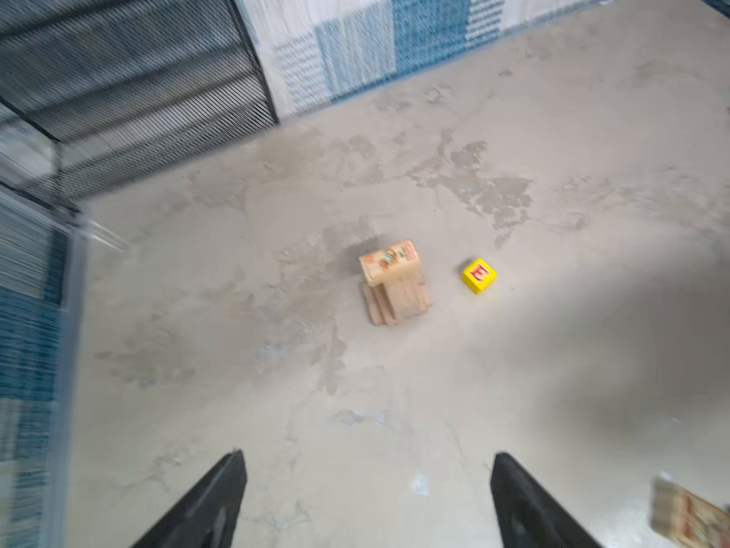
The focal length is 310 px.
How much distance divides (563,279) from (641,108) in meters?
0.30

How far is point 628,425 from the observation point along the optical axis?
0.30 m

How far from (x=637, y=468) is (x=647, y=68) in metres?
0.55

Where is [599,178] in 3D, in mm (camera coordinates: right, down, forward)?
(320, -122, 411)

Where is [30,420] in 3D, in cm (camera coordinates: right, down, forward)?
(-43.7, 17.9, 41.1)

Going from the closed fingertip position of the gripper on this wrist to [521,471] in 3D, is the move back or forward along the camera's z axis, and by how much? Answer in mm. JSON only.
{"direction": "back", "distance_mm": 17}

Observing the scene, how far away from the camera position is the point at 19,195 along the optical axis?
48.3cm

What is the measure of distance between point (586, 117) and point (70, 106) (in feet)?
2.45

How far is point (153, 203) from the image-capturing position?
50.1 centimetres

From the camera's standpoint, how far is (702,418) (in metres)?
0.30

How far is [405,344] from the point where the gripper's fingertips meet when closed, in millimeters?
273

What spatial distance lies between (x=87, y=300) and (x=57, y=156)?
21.2 cm

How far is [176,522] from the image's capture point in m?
0.07

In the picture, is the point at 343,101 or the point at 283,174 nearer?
the point at 283,174

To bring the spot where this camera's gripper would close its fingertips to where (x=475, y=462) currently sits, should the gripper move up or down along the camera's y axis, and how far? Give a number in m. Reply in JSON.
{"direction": "down", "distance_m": 0.128}

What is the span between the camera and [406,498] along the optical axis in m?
0.31

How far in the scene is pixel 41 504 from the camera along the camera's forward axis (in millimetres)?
385

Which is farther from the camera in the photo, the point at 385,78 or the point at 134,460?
the point at 385,78

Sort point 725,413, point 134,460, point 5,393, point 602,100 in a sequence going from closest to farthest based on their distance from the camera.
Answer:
point 725,413 → point 134,460 → point 5,393 → point 602,100

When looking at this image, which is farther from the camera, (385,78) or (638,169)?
(385,78)

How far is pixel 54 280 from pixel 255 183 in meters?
0.36

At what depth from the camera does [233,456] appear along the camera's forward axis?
0.09 m

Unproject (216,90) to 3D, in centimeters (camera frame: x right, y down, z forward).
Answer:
(-22.9, -26.7, 47.1)

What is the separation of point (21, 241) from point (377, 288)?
0.56 meters

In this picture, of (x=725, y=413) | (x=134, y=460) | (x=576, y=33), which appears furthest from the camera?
(x=576, y=33)

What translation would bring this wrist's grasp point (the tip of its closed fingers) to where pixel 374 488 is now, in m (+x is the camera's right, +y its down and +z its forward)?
(0.010, 0.153, 0.219)

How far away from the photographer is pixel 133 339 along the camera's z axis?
414 millimetres
